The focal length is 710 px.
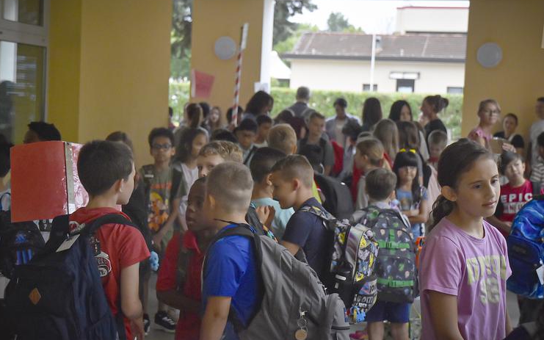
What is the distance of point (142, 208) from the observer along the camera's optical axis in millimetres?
4485

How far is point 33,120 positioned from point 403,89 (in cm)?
4103

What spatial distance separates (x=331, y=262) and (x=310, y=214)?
0.94ft

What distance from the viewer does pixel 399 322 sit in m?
4.87

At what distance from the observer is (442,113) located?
31.6 metres

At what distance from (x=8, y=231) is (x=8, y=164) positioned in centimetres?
50

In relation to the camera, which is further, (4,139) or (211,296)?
(4,139)

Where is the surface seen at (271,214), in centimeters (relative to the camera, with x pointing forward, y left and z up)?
(403, 0, -25)

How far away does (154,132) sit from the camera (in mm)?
6357

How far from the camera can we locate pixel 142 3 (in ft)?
33.3

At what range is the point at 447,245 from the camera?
110 inches

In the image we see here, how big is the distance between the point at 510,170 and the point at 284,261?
3.71 meters

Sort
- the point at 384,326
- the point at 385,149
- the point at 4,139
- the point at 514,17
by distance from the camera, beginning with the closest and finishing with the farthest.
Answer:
1. the point at 4,139
2. the point at 384,326
3. the point at 385,149
4. the point at 514,17

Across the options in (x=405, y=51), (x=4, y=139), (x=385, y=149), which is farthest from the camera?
(x=405, y=51)

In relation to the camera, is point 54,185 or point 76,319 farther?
point 54,185

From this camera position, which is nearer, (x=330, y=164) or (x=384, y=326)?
(x=384, y=326)

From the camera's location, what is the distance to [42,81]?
333 inches

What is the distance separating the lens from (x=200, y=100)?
16308mm

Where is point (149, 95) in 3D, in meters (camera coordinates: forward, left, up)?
(10.55, 1.83, 1.11)

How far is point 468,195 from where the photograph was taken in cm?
289

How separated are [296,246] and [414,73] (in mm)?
44707

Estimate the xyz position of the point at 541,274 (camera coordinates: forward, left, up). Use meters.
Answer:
(4.26, -1.60, -0.62)

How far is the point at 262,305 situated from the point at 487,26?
13.2 meters
